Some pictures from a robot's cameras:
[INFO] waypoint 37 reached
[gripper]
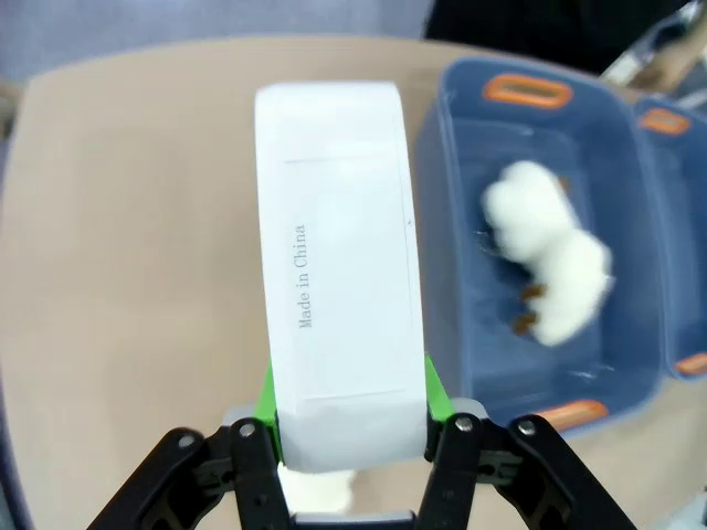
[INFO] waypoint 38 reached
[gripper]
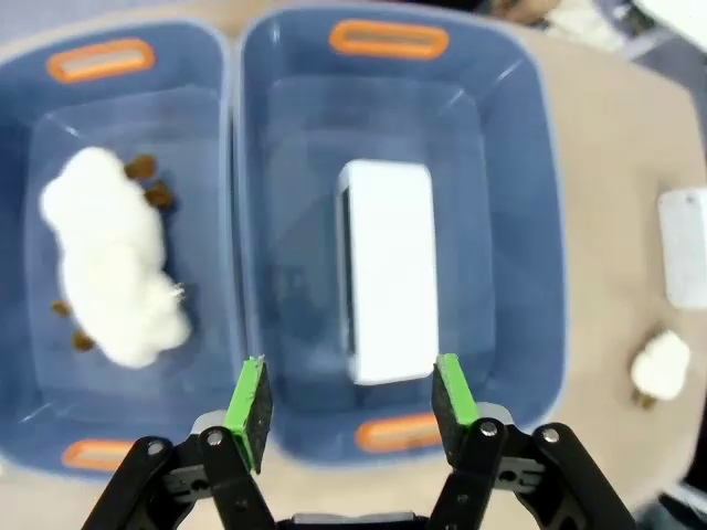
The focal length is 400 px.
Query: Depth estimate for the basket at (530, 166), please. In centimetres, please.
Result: ~26 centimetres
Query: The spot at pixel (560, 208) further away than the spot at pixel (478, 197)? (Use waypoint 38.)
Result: no
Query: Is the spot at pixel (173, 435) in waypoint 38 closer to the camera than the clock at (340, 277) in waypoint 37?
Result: no
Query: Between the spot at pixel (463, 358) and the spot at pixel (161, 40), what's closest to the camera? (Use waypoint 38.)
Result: the spot at pixel (161, 40)
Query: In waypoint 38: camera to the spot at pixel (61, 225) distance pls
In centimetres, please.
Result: ~22 centimetres
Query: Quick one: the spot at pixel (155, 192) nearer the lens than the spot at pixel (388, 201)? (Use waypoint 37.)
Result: no
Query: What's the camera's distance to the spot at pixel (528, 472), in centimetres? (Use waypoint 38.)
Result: ~9 centimetres
